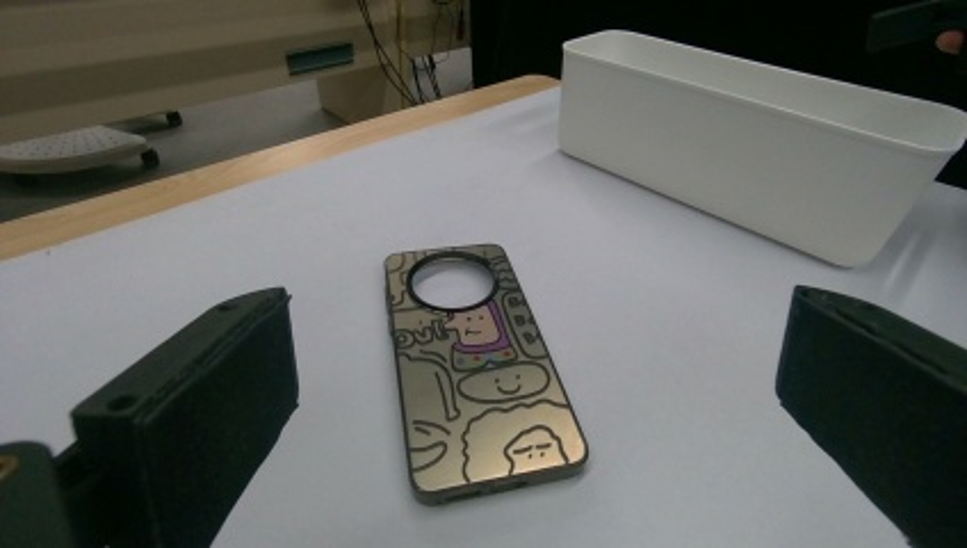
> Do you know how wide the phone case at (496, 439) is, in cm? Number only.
7.5
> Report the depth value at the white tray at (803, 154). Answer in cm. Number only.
31.9
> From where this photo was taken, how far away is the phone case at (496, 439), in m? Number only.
0.217
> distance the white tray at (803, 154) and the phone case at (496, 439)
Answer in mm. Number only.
272
